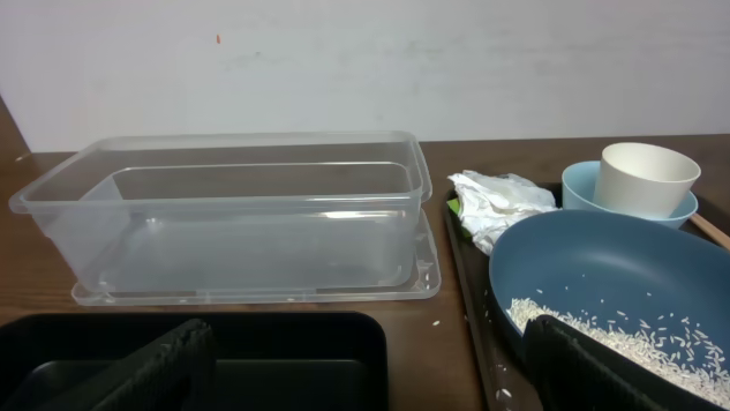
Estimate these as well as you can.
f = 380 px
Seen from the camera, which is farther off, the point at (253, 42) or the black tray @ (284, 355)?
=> The point at (253, 42).
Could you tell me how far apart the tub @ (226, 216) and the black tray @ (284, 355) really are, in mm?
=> 110 mm.
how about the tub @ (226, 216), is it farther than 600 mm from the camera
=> No.
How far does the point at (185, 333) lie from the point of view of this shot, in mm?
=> 84 mm.
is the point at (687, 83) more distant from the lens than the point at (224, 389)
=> Yes.
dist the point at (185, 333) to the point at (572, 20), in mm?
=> 623 mm.
